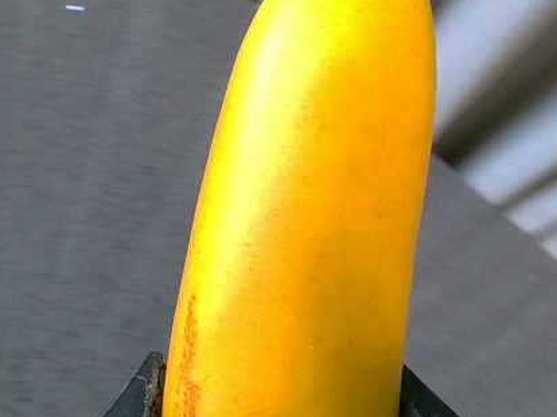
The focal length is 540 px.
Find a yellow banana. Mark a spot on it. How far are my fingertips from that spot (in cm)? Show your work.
Where the fingertips would meet: at (269, 367), depth: about 10.0 cm
Yellow banana: at (283, 385), depth: about 6.9 cm
Forward = object depth - fingertip depth = 6.9 - 10.0 = -3.1 cm
Right of the fingertips: about -0.1 cm
Down from the fingertips: about -0.5 cm
Total distance = sqrt(forward^2 + right^2 + down^2) = sqrt((-3.1)^2 + (-0.1)^2 + (-0.5)^2) = 3.1 cm
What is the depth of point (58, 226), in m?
0.289
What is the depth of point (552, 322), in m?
0.394
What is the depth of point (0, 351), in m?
0.249
